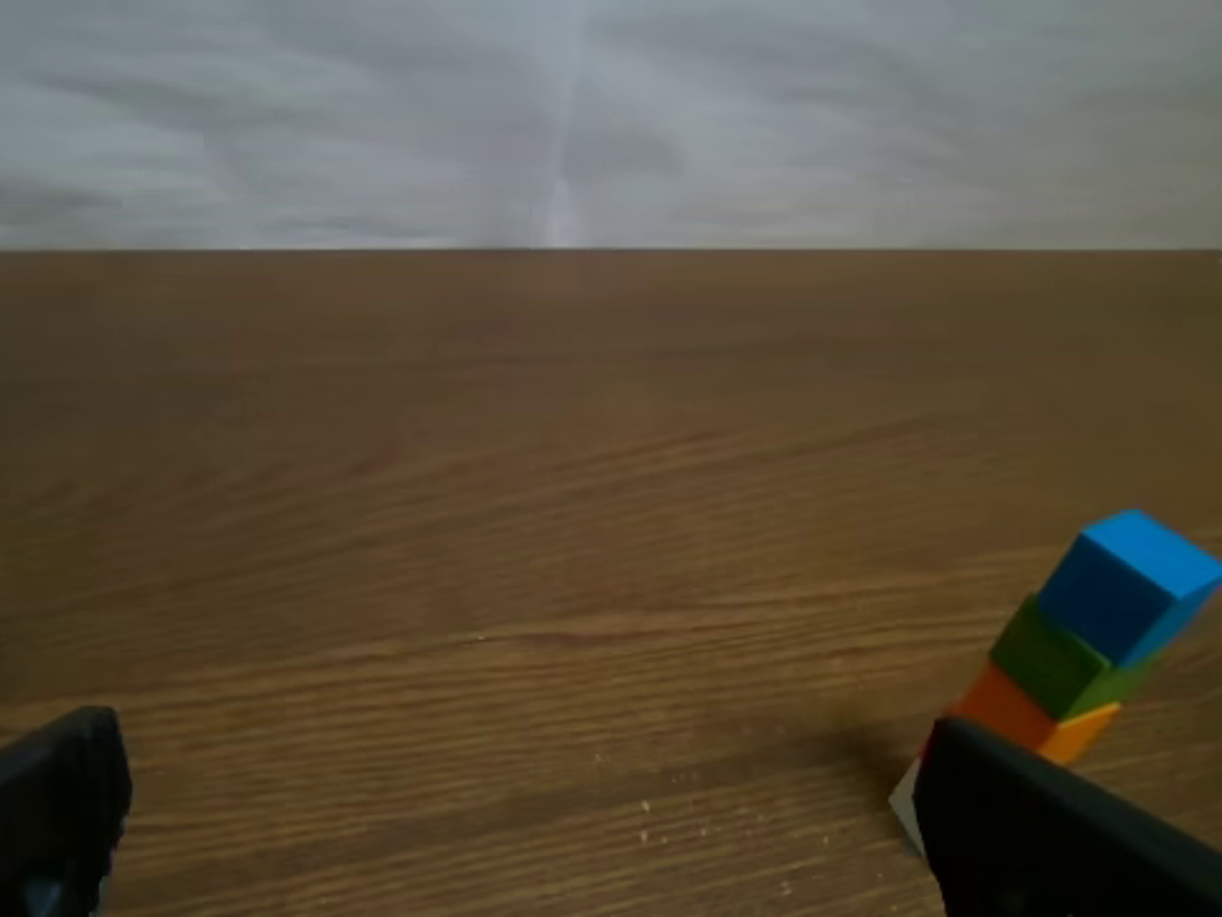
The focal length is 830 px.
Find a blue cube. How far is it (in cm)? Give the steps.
Pixel: (1131, 584)
Endpoints: (1090, 644), (1170, 531)
Span in pixels = √((1170 − 1090)² + (644 − 531)²) = 138 px
Physical span ≈ 3.7 cm
Depth = focal length × physical span / span in pixels = 830 × 3.7 / 138 = 22.3 cm
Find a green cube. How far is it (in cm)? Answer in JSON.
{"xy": [1052, 663], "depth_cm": 23.5}
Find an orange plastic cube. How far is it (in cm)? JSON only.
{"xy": [996, 704], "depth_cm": 25.5}
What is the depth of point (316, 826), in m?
0.260
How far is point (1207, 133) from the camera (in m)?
0.795
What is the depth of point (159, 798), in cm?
26.1
